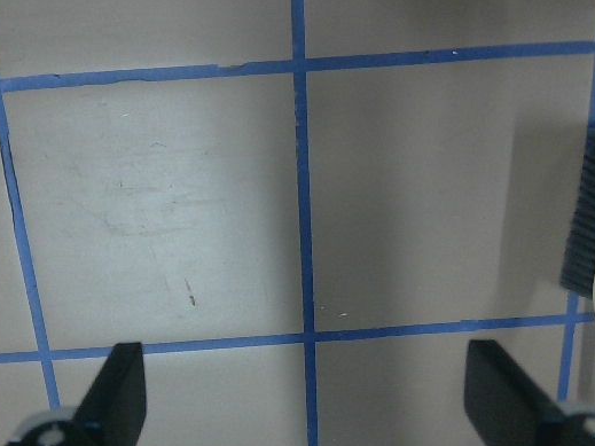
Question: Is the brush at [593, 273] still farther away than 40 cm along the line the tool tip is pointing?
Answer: No.

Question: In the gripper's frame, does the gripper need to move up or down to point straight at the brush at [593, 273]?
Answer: down

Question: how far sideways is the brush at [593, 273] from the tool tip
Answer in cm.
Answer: right by 27.0

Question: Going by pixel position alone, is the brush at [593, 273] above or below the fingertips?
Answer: Above.

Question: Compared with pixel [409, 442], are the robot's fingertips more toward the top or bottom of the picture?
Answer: Top.

